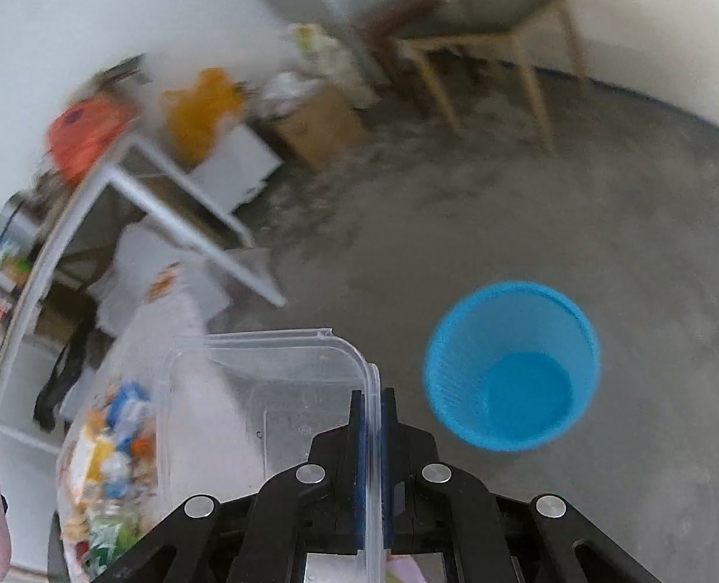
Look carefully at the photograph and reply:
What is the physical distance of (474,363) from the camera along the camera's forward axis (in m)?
0.607

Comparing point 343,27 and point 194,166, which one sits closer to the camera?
point 343,27

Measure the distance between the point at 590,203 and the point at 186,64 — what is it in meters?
1.944

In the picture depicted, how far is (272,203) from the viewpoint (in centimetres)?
152.5

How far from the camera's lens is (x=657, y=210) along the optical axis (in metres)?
0.618

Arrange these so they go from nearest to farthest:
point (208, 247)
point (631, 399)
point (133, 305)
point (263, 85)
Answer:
point (631, 399), point (208, 247), point (133, 305), point (263, 85)

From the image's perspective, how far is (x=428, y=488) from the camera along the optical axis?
70 millimetres

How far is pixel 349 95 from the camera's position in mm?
1485

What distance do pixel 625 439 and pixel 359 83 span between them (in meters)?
1.649

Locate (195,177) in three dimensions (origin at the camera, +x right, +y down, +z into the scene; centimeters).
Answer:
(-74.4, -52.7, 148.4)

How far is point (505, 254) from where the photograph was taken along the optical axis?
0.792 metres

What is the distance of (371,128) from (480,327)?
1.139m

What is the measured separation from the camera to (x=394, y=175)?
1.171 metres

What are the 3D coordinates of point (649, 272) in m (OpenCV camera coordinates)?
(0.594, -0.052, 0.575)

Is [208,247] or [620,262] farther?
[208,247]

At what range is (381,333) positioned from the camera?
0.868m

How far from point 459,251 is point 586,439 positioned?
1.739ft

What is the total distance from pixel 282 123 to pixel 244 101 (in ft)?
1.602

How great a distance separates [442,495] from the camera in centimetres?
6.7

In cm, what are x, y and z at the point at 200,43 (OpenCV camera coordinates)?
(-85.9, -134.0, 148.0)

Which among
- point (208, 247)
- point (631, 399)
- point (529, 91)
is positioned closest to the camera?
point (631, 399)

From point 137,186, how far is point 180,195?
809 millimetres
